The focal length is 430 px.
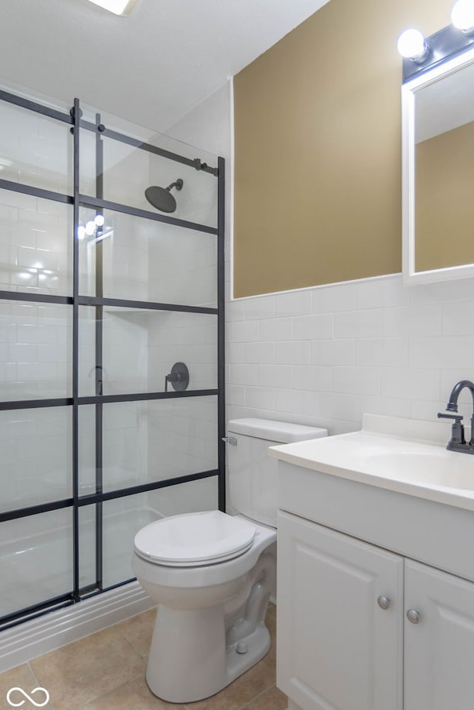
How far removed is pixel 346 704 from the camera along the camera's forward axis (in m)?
1.11

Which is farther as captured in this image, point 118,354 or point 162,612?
point 118,354

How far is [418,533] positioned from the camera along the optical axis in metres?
0.97

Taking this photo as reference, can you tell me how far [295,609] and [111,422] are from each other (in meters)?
1.09

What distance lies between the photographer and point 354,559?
109 cm

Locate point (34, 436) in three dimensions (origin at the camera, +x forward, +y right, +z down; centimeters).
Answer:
(175, -82, 33)

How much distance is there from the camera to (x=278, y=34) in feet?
6.51

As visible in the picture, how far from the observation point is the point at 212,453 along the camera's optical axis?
2.27m

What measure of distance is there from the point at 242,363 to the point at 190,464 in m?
0.58

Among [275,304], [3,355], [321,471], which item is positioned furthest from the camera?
[275,304]

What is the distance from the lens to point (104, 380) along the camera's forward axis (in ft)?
6.23

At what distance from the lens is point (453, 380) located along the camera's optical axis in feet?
4.61

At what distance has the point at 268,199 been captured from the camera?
6.79 feet

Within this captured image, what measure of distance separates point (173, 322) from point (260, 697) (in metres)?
1.53

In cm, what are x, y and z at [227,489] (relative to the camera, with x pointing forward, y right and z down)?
(228, -5, 71)

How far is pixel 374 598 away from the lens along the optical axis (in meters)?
1.05

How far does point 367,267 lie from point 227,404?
1.04 metres

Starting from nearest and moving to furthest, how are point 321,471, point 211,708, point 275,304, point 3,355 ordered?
point 321,471 → point 211,708 → point 3,355 → point 275,304

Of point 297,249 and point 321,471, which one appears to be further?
point 297,249

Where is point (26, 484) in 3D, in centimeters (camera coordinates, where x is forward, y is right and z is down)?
(173, -84, 52)

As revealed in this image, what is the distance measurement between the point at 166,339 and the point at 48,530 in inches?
38.2

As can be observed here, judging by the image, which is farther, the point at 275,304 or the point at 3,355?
the point at 275,304

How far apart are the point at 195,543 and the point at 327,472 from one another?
61 cm
